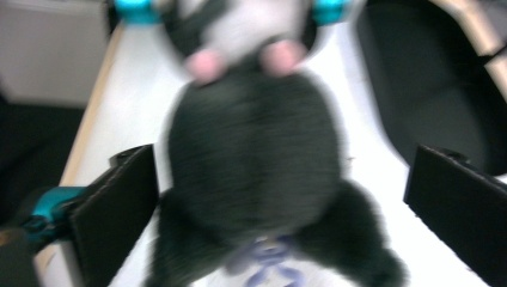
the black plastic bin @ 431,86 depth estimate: 33.6 cm
